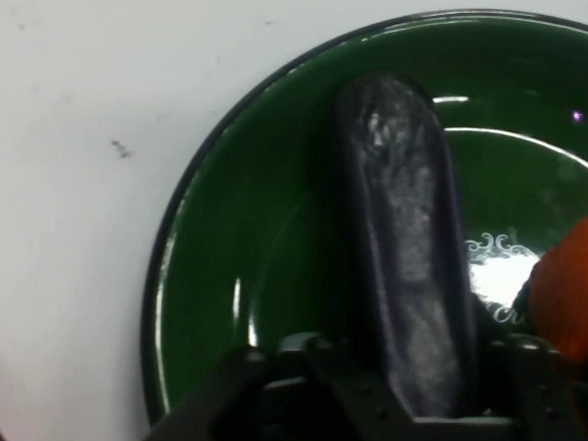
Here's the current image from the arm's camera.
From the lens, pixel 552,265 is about 0.195 meters away.
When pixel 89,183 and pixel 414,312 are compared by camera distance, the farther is pixel 89,183.
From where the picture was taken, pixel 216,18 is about 0.268 meters away.
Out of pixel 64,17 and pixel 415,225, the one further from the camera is pixel 64,17.
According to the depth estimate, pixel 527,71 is 0.225 meters from the camera.
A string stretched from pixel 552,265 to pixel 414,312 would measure 0.060 meters.
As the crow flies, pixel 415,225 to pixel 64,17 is 0.190 meters.
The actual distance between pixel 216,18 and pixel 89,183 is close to 0.092 meters.
